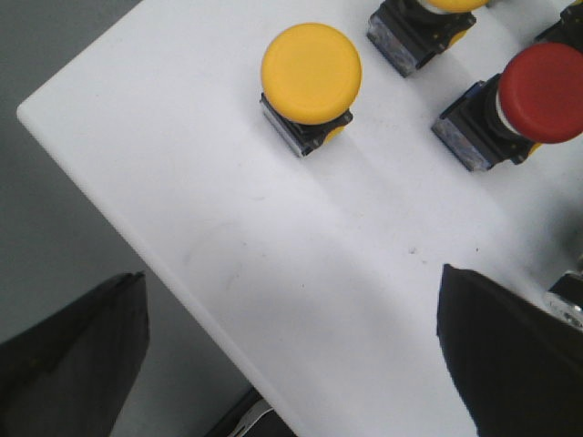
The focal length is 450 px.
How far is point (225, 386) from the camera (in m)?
0.889
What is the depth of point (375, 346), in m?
0.232
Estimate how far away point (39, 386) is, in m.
0.066
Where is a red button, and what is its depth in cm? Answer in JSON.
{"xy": [541, 81], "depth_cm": 16.9}
